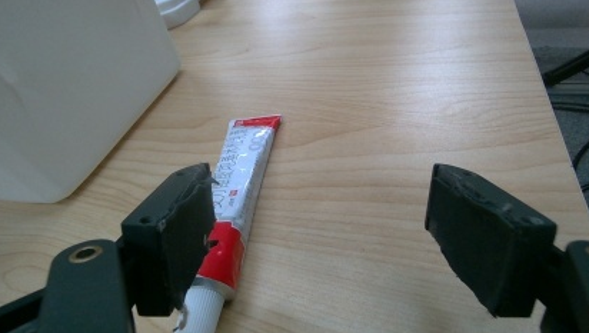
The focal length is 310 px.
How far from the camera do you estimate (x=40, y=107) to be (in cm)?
15.9

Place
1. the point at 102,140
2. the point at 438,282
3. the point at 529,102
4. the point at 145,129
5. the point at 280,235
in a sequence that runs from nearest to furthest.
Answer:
1. the point at 438,282
2. the point at 280,235
3. the point at 529,102
4. the point at 102,140
5. the point at 145,129

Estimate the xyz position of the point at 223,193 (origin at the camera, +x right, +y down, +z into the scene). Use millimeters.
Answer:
(-34, 13, 148)

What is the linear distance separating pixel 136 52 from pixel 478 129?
221 millimetres

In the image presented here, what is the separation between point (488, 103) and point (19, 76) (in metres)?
0.243

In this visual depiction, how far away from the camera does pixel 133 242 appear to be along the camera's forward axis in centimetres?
6.4

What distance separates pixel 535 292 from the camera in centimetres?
6.4

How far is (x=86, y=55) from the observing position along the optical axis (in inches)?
7.08

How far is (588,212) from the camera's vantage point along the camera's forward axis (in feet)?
0.398

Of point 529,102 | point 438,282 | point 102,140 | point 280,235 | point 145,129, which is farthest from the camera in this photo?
point 145,129

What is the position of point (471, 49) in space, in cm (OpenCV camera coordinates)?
(12.3, -8.2, 21.5)

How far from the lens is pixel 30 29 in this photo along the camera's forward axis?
0.497ft

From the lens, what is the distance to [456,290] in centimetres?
11.0

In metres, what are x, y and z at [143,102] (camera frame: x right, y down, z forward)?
(-0.110, -0.047, 0.225)

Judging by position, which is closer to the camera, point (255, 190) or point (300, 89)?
point (255, 190)

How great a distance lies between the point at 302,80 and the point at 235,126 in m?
0.067

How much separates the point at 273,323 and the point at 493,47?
22.4cm

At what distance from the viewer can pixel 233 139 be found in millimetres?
180

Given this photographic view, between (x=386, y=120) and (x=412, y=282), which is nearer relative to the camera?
(x=412, y=282)

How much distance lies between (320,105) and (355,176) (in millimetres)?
66

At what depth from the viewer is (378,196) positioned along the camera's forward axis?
14.5 centimetres

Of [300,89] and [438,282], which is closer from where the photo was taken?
[438,282]

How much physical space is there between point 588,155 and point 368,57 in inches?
36.86
